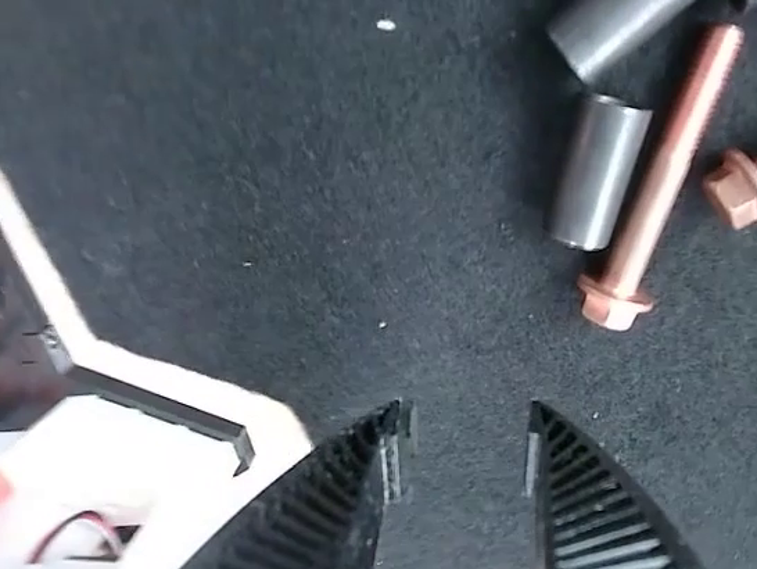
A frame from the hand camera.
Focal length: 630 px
(1) How wide is the grey sleeve, for grasping purposes? In millimeters, please. Leave out the unit.
Solution: 18
(2) How long is the grey sleeve in reality? In millimeters, please. Leave out the unit.
Solution: 40
(3) How far is it from the copper bolt at pixel column 664, row 182 over to the dark table cloth at pixel column 210, row 167? In millimeters, please. Leave out the unit.
Solution: 127
(4) what is distance of the dark table cloth to the camera
In millimeters, please. Leave out the unit.
Solution: 180
